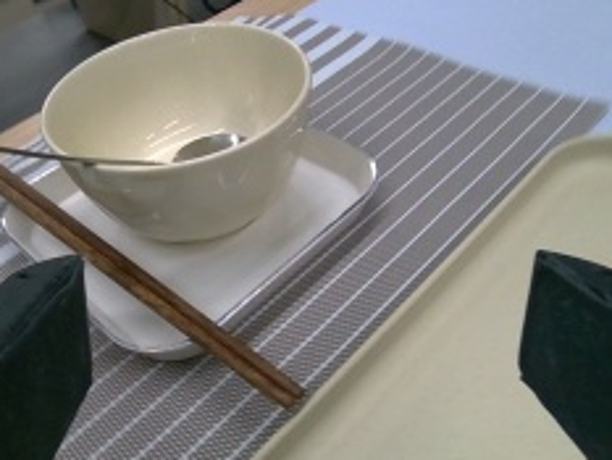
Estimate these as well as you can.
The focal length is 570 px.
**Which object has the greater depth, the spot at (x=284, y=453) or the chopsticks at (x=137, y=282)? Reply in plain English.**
The chopsticks at (x=137, y=282), I'd say.

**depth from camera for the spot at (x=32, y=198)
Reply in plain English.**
It's 10.6 in away.

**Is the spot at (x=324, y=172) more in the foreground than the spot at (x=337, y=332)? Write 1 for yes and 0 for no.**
0

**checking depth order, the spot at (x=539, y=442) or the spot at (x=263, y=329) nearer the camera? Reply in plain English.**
the spot at (x=539, y=442)

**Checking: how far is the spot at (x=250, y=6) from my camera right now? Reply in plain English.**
Estimated at 20.3 in.

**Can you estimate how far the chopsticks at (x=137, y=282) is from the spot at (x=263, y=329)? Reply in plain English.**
Approximately 2.2 in.

